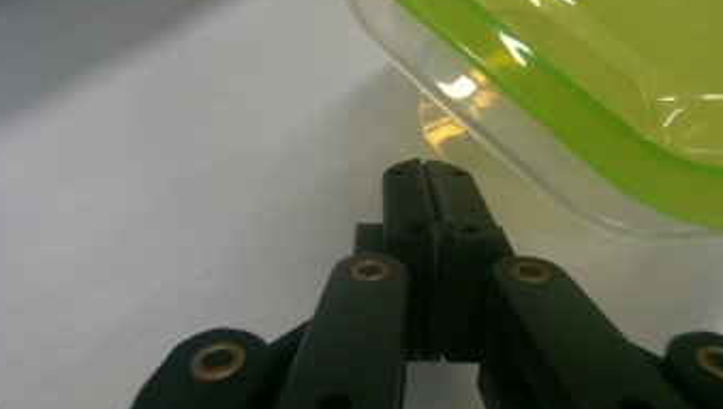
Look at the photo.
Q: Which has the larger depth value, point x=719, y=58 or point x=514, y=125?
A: Probably point x=719, y=58.
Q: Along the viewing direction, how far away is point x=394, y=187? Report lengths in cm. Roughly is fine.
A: About 10 cm from the camera.
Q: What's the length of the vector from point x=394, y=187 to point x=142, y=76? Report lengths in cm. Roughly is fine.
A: I get 7 cm.
